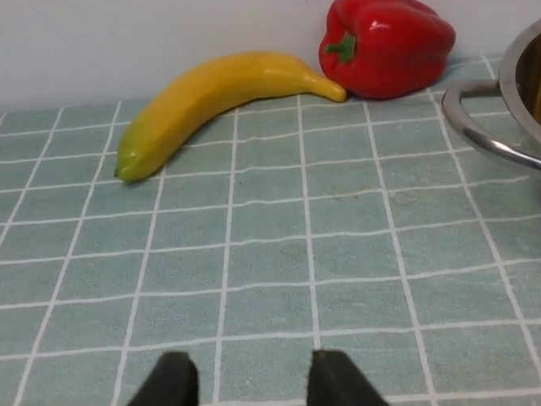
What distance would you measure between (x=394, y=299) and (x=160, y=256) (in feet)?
0.40

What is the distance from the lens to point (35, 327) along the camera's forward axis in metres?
0.34

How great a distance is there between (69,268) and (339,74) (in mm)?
217

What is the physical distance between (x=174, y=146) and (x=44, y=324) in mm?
148

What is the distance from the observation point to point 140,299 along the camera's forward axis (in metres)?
0.34

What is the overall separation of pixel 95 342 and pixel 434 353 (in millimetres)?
150

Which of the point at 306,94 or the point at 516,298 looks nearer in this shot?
the point at 516,298

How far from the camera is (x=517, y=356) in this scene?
29.5cm

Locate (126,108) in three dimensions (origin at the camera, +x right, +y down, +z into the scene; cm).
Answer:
(-10.2, -6.7, 50.7)

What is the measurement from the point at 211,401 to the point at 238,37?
287 mm

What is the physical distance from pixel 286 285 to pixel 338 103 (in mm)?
179

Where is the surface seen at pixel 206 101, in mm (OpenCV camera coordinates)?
(-41, -65, 460)

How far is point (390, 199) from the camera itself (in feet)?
1.28

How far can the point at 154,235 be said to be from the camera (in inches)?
15.22

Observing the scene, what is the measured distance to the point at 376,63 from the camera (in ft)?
1.50

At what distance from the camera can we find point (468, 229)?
0.36 m

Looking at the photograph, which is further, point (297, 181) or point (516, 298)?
point (297, 181)

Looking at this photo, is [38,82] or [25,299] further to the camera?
[38,82]

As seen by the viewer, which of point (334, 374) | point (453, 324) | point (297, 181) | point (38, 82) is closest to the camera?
point (334, 374)

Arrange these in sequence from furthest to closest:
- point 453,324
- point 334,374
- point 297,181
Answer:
1. point 297,181
2. point 453,324
3. point 334,374

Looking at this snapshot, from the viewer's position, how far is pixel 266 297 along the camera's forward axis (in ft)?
1.11

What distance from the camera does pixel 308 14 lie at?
495 millimetres

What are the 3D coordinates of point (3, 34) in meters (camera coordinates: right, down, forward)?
(-0.181, -0.115, 0.488)
